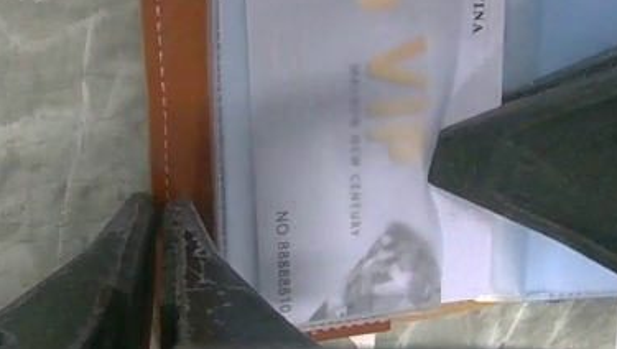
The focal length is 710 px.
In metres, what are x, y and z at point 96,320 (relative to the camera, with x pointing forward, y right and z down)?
(0.081, -0.025, 0.017)

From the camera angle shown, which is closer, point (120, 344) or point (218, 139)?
point (120, 344)

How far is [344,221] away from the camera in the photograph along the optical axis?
0.159 meters

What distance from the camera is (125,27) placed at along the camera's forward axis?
0.137 m

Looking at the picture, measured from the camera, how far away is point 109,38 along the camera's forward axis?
13.6cm

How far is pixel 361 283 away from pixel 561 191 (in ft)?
0.153

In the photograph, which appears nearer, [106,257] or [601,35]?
[106,257]

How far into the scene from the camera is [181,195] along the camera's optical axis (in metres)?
0.149

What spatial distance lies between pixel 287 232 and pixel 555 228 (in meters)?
0.053

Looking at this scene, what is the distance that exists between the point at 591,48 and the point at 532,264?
5.3 centimetres

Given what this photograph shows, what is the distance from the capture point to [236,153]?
14.8 centimetres

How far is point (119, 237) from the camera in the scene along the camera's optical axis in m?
0.111

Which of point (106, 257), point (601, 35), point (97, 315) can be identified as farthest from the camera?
point (601, 35)

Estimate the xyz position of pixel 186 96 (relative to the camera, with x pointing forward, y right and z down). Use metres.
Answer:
(0.143, -0.025, -0.016)

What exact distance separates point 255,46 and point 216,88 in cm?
1.2

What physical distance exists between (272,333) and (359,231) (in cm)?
8.1

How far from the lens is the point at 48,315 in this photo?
0.081 metres

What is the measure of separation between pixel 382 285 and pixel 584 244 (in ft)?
0.143

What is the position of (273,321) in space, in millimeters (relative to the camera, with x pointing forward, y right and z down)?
(86, -4, 17)

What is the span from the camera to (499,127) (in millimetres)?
146

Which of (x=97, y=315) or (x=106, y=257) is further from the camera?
(x=106, y=257)

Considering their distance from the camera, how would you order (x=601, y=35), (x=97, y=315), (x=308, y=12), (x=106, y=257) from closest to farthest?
(x=97, y=315) → (x=106, y=257) → (x=308, y=12) → (x=601, y=35)

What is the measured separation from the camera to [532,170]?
146 mm
